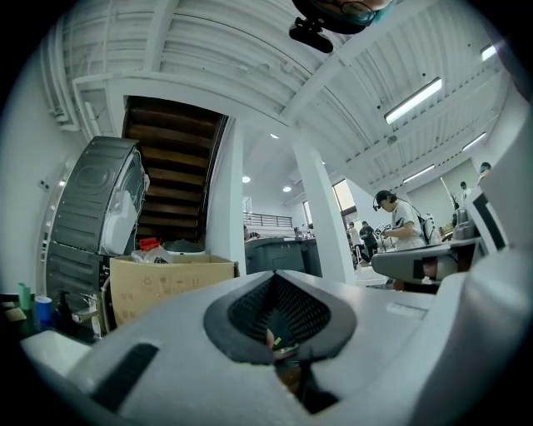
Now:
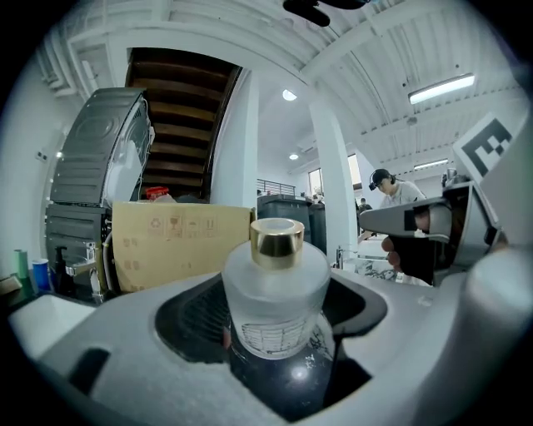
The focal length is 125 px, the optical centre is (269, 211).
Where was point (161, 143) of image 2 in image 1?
[156, 187]
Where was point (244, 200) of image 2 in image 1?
[231, 247]
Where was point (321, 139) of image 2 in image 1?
[305, 176]
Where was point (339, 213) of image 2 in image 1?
[331, 248]
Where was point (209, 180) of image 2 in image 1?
[204, 220]
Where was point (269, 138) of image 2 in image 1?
[262, 174]
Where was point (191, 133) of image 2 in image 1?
[184, 178]
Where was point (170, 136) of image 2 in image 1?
[165, 181]
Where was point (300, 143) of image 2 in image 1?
[291, 176]
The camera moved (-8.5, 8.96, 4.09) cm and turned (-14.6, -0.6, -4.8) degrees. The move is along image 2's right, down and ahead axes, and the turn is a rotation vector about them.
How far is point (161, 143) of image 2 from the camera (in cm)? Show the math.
Match in image 1: (156, 187)
Lens distortion: too large to triangulate
Depth by eye ≈ 127.0 cm
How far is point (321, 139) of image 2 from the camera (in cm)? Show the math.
Match in image 1: (305, 176)
Lens distortion: too large to triangulate
Depth by eye ≈ 120.9 cm
